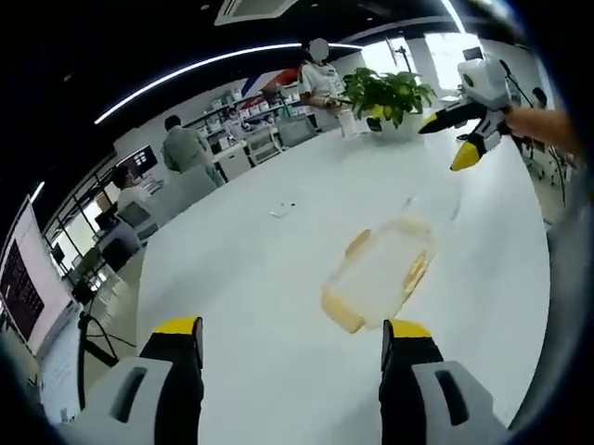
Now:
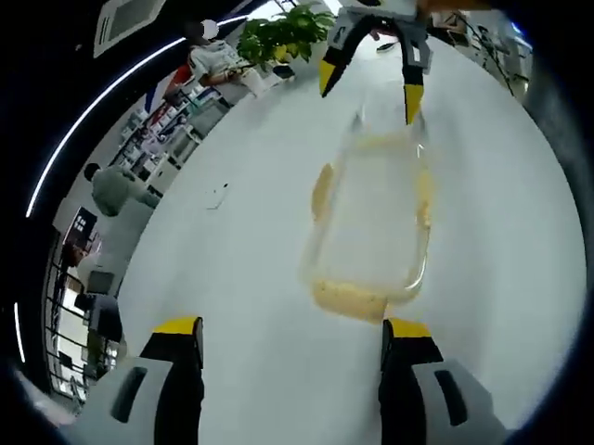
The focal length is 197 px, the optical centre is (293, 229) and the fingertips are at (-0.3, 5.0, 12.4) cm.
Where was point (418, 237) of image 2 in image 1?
[398, 297]
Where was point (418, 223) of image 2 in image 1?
[402, 288]
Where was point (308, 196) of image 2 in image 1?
[347, 243]
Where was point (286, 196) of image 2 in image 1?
[333, 236]
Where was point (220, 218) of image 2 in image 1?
[275, 228]
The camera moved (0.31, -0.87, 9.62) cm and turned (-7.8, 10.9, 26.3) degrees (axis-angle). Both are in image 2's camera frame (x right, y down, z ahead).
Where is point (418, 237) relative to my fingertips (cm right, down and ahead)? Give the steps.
Same point in image 1: (398, 297)
Lens distortion: too large to triangulate
Estimated depth ≈ 14.2 cm
Right of the camera ≈ 10.5 cm
Down from the camera ≈ 0.7 cm
Offset = (right, down, depth) - fingertips = (10.5, 0.7, 14.2) - (-0.3, 5.0, 12.4) = (10.8, -4.3, 1.8) cm
Is that point where the fingertips would close? no
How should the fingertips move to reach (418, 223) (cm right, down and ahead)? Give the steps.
Same point in image 1: (402, 288)
Lens distortion: too large to triangulate
Estimated depth ≈ 14.7 cm
Right of the camera ≈ 10.9 cm
Down from the camera ≈ -0.5 cm
Offset = (right, down, depth) - fingertips = (10.9, -0.5, 14.7) - (-0.3, 5.0, 12.4) = (11.2, -5.5, 2.3) cm
Is that point where the fingertips would close? no
